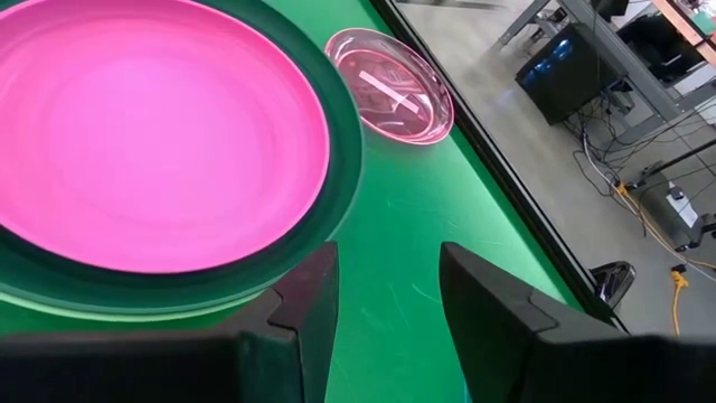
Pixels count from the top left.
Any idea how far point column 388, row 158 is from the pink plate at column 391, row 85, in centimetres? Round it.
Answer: 10 centimetres.
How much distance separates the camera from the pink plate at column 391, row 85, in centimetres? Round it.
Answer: 39 centimetres.
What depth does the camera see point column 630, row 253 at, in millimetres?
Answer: 2169 millimetres.
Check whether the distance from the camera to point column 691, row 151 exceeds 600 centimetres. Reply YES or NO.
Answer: NO.
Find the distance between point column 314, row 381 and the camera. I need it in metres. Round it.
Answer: 0.07 metres.
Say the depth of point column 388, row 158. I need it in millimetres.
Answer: 339 millimetres.
